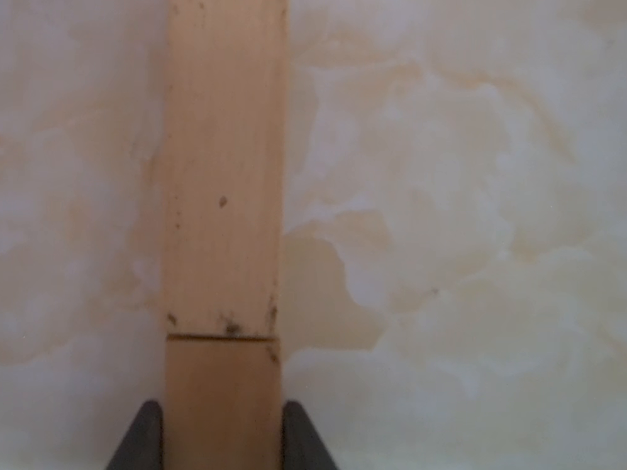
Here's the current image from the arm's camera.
depth reading for the plain wooden block at (222, 462) (cm) = 8.3
camera-to-spot at pixel (99, 85) distance (cm) = 8.8
distance from camera to the spot at pixel (13, 255) (cm) = 8.8
lens-to-spot at pixel (303, 158) distance (cm) = 9.8
